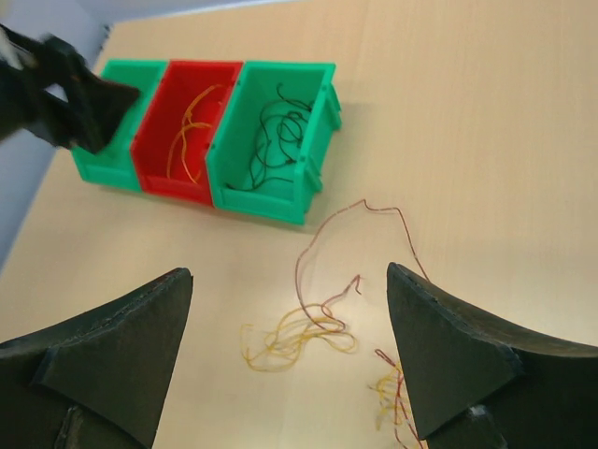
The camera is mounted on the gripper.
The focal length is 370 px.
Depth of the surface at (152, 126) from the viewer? about 48.4 cm
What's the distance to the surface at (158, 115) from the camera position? about 49.2 cm
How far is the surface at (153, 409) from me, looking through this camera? about 11.1 cm
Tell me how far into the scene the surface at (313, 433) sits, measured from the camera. about 37.0 cm
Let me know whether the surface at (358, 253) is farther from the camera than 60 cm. nope
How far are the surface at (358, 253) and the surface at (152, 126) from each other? about 31.4 cm
